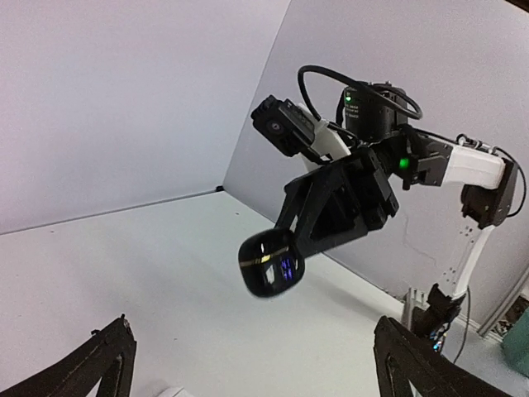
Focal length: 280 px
After rotating this photo by 180 degrees, is the light to the left or right of the black earbud at 273,268? Answer: left
Once the picture is rotated 180 degrees, which would have the smaller top-origin y pixel value, the light or the black earbud at 273,268? Answer: the black earbud
Which side of the light needs a block so the black earbud at 273,268 can't slide sideways into it, left or right, from the camera's view? Answer: left
Suppose the gripper picks items starting from the bottom of the frame and working up. Which of the black earbud at 273,268 or the light does it pick second? Answer: the light
